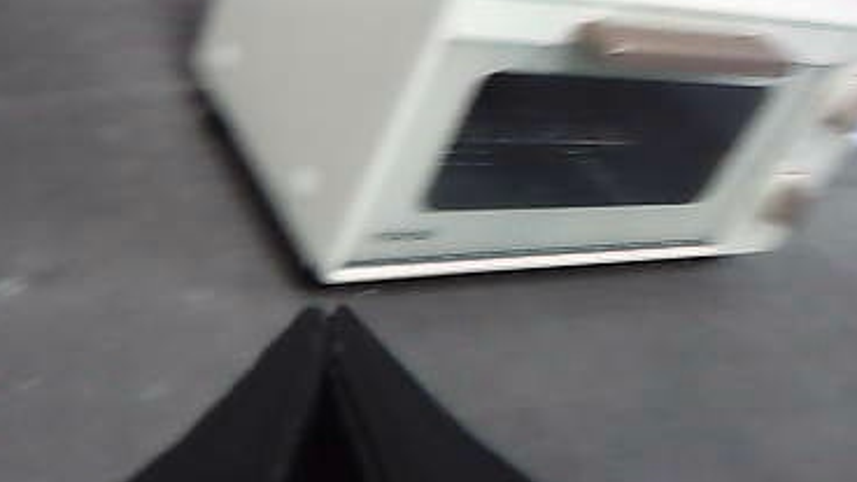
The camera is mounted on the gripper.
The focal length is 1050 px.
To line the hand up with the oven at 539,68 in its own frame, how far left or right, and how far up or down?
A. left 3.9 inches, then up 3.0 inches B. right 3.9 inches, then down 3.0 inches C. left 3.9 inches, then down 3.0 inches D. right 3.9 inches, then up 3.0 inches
B.
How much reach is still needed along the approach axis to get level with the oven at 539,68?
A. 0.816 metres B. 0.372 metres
B.
